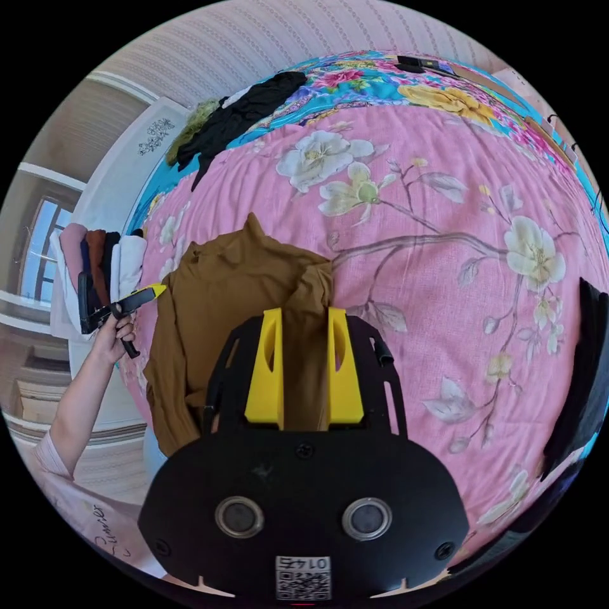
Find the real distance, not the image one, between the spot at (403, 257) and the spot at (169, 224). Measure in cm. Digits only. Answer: 53.6
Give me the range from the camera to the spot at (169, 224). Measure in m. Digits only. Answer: 0.370
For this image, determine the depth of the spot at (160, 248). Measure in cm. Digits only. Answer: 37.8
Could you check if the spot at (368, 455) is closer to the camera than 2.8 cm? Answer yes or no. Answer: No.
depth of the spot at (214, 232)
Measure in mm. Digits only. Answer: 260
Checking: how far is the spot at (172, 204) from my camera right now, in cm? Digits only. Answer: 39.6
